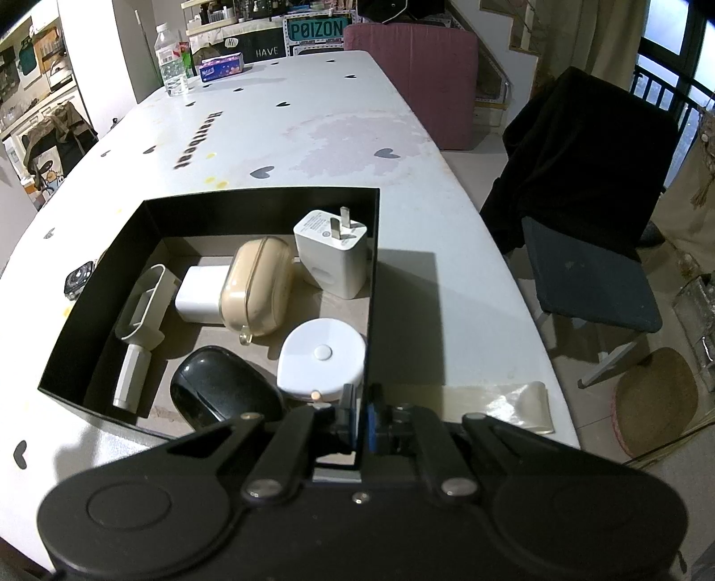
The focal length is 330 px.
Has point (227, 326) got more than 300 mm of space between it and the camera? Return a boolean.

False

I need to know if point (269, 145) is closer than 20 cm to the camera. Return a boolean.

False

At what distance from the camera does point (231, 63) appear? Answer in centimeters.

65.4 cm.

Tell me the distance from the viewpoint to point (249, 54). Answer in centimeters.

140.5 cm.

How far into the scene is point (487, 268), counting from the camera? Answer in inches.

10.1 in.

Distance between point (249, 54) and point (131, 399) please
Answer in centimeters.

202.3 cm.

